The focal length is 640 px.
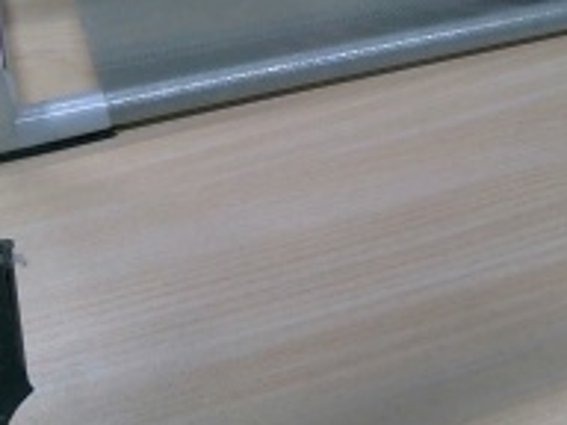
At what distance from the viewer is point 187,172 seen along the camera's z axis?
0.178 m

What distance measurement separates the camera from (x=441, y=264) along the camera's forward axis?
0.163 meters

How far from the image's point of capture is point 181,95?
0.186m

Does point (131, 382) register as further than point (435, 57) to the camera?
No

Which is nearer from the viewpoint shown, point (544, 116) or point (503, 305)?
point (503, 305)

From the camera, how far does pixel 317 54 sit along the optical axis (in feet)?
0.652

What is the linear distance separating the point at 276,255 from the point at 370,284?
0.025m

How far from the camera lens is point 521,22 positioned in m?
0.215

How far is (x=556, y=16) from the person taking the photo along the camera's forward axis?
8.60 inches

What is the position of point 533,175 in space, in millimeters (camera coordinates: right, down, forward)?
(71, -10, 184)

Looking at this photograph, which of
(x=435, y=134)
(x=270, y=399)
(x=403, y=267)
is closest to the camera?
(x=270, y=399)

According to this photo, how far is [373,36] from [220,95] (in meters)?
0.055

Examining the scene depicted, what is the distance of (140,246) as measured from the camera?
162 millimetres

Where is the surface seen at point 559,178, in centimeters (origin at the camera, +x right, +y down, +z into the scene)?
(7.9, -1.0, 18.4)

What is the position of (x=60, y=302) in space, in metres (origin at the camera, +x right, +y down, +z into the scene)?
(-0.053, 0.021, 0.151)

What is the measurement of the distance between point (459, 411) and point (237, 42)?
0.439ft

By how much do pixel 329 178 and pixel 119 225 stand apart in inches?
2.30

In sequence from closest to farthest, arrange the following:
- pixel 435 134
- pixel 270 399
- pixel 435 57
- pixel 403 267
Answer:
1. pixel 270 399
2. pixel 403 267
3. pixel 435 134
4. pixel 435 57

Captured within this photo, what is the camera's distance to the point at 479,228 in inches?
6.72

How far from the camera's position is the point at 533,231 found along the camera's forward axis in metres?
0.171

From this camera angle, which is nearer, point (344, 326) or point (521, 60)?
point (344, 326)

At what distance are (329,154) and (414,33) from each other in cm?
5.4

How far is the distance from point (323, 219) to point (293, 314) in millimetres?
30
